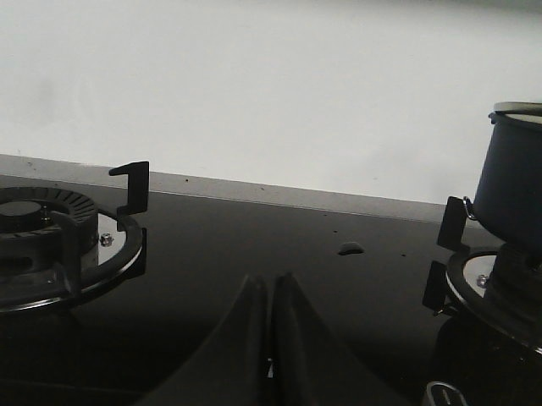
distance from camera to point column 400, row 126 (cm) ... 56.0
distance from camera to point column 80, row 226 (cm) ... 30.7
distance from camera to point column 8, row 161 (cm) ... 54.4
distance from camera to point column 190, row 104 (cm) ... 54.8
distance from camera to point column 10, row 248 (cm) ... 28.0
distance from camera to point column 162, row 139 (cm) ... 56.2
